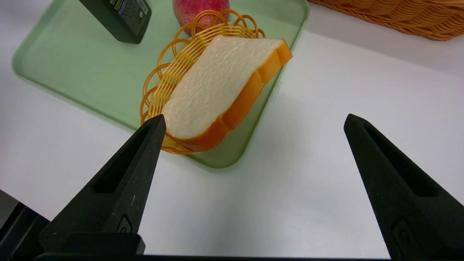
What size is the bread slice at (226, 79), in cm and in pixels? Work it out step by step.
Actual size ~ 13.0 cm
Edge pixels: (178, 142), (259, 38)
Size in pixels = sqrt((259 - 178)**2 + (142 - 38)**2) = 132 px
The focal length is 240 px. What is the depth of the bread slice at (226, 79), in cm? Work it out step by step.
Distance = focal length * actual size / size in pixels = 240 * 13.0 / 132 = 23.6 cm
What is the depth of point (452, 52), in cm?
28.9
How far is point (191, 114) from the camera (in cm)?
23.0
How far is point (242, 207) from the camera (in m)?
0.269
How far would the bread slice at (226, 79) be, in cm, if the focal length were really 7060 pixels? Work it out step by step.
Distance = focal length * actual size / size in pixels = 7060 * 13.0 / 132 = 695.3 cm
